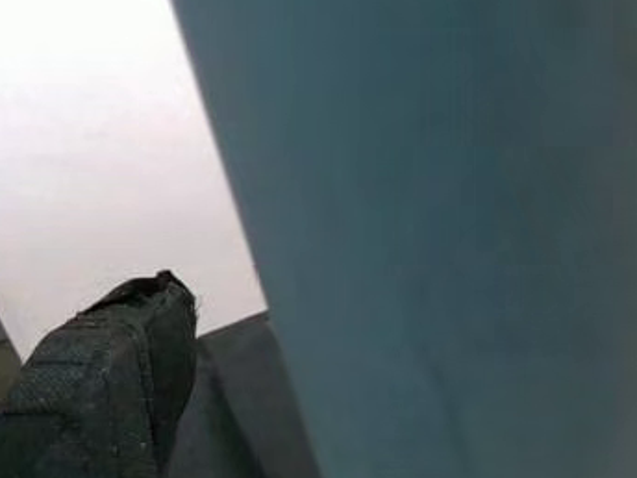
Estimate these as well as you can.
Q1. How far is the spot at [110, 345] from me, looking through this camera (m)?
A1. 0.081m

Q2. In this photo, does the spot at [524, 21] lie less than 0.02m from the point the shot was taken from?
A2. no

Q3. If I drew a straight line from the spot at [117, 358] to the spot at [89, 349], how long would it be (m)?
A3. 0.004m

Q4. Is the spot at [89, 349] less than 0.2m out from the lens?
A4. yes

Q5. Camera distance of the spot at [39, 464] (m)?
A5. 0.066m

Q6. Tell me the distance from the camera to the spot at [117, 358]. In m, please.
A6. 0.079m

Q7. Camera-to-spot at [76, 365] range (m)?
A7. 0.077m

Q8. So how far away from us is the spot at [104, 389] in this picture (m)?
A8. 0.075m

